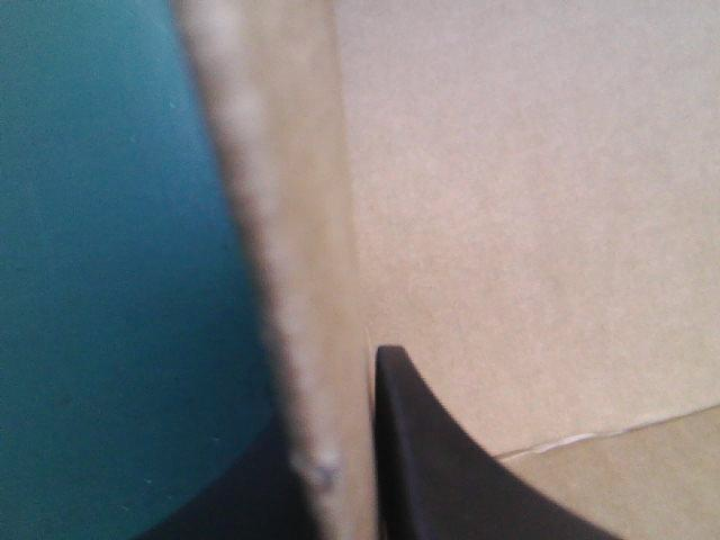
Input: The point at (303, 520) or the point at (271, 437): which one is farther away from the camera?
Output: point at (271, 437)
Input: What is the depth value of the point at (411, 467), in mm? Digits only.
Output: 73
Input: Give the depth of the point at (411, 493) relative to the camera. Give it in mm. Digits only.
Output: 67
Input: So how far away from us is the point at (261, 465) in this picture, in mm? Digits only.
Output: 75
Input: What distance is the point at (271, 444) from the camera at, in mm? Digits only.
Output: 80
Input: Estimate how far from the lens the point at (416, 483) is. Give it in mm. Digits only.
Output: 69
